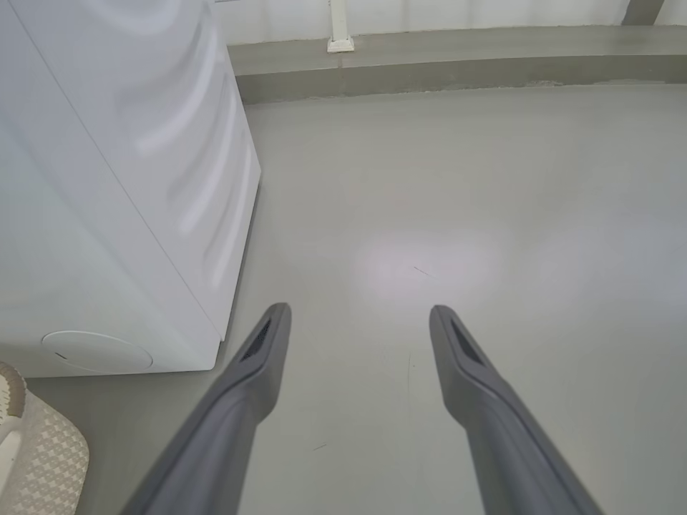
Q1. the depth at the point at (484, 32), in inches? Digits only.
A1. 36.8

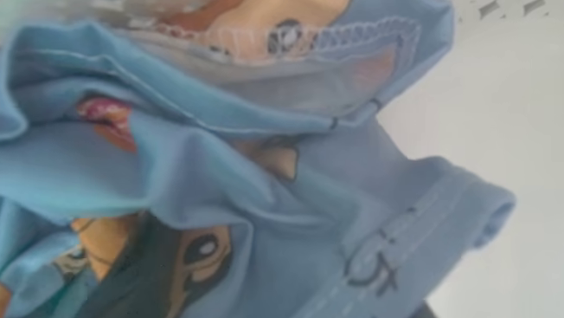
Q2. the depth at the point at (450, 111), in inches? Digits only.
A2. 5.2

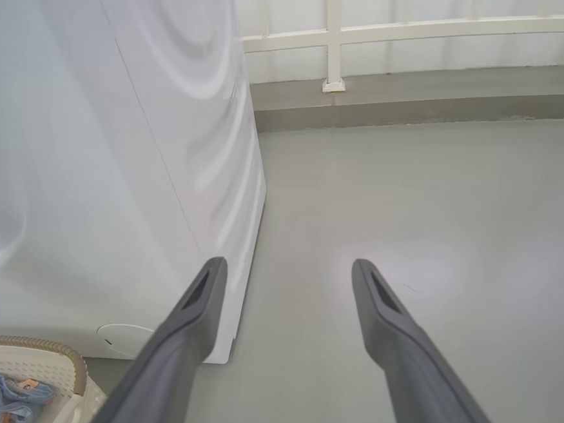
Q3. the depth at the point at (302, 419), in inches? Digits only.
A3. 14.9

